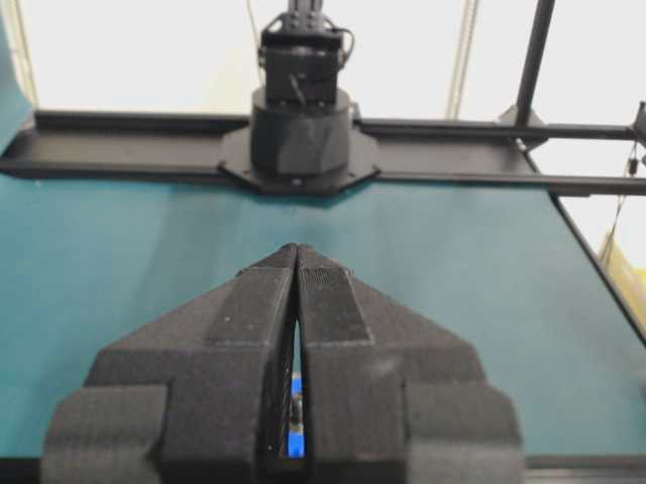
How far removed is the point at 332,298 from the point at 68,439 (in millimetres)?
41

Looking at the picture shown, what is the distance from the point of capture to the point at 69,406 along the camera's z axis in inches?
2.49

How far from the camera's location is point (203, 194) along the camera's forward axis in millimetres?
744

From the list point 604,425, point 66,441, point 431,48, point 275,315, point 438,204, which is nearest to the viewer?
point 66,441

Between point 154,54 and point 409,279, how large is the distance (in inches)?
29.88

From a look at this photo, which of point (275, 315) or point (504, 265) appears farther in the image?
point (504, 265)

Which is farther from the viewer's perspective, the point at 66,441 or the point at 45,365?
the point at 45,365

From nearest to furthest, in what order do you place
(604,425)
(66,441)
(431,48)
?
1. (66,441)
2. (604,425)
3. (431,48)

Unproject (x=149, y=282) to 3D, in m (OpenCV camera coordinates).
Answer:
(-0.150, 0.042, 0.595)

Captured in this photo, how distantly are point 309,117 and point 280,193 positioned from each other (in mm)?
92

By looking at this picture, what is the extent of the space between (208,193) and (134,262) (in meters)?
0.155

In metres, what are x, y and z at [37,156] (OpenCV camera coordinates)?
(-0.345, -0.103, 0.808)

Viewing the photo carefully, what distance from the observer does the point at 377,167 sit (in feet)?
2.579

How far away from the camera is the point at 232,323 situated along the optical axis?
0.080 meters

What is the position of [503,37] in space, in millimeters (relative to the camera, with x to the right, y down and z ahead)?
(350, -365, 1168)

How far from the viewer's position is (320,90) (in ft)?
2.251

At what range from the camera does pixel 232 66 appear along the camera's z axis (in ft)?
3.856

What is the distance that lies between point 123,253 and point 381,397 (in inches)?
23.70

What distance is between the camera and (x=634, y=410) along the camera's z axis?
0.490 m

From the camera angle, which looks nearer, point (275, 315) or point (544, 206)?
point (275, 315)

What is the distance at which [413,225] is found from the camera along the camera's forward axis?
2.299 ft

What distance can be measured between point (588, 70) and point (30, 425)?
115.7 centimetres

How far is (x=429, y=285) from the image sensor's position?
0.610 metres
